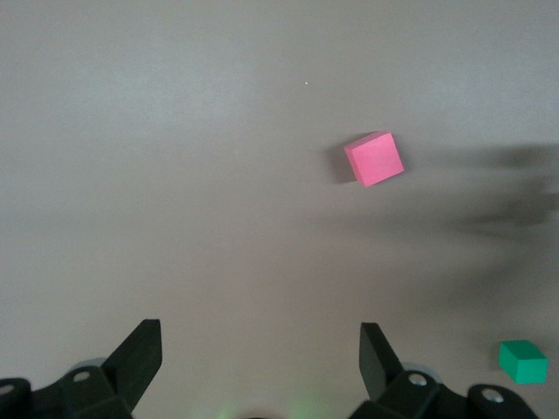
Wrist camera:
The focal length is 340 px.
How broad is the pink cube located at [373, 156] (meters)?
I'd put it at 0.065 meters.
